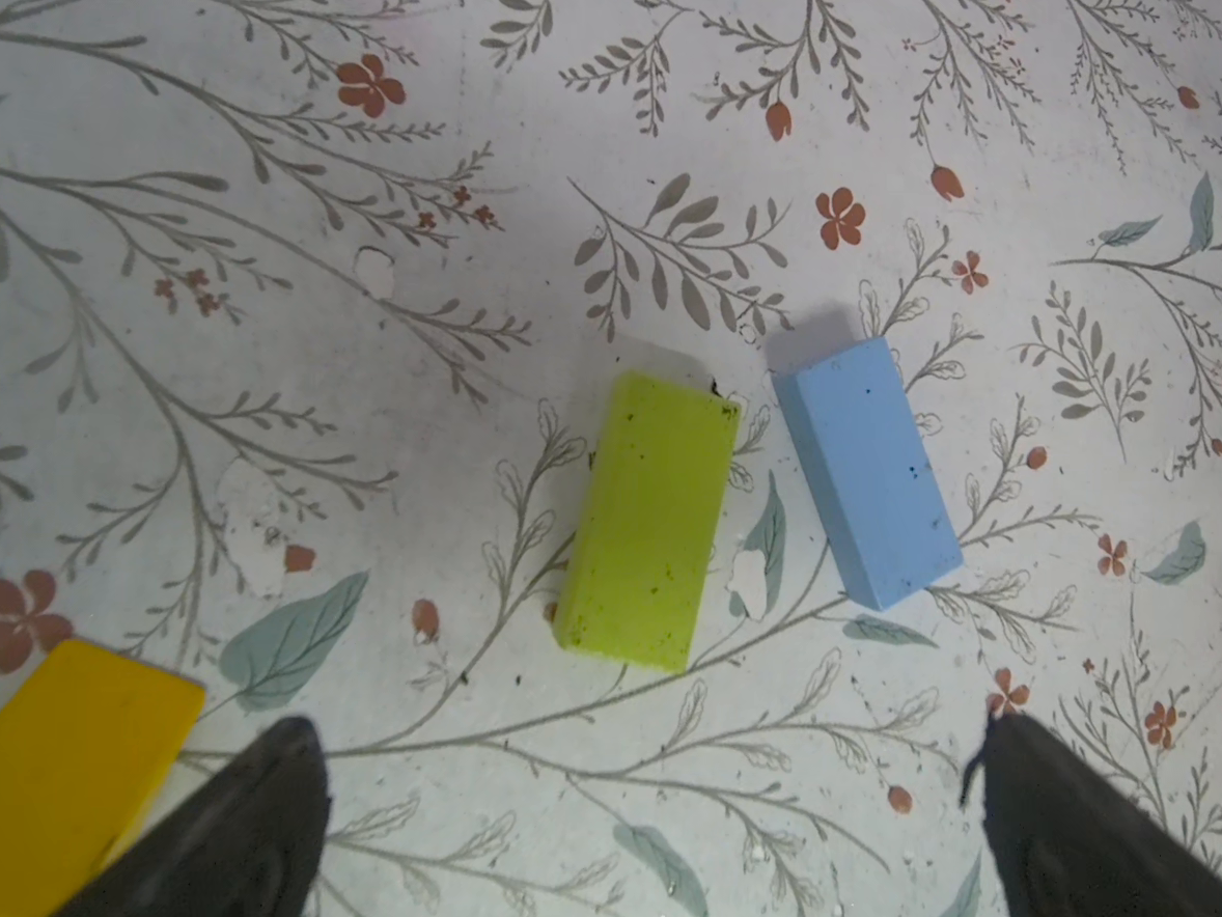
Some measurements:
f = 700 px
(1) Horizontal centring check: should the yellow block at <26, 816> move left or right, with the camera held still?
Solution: Right.
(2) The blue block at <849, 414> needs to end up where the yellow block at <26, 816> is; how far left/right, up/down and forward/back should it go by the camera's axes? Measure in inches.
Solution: 6.1 in left / 2.3 in down / 2.4 in back.
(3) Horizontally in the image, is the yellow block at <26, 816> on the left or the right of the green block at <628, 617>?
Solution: Left.
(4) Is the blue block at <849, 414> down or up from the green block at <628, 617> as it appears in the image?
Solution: Up.
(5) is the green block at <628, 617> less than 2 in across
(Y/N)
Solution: Y.
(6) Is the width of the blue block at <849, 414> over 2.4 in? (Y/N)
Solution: N.
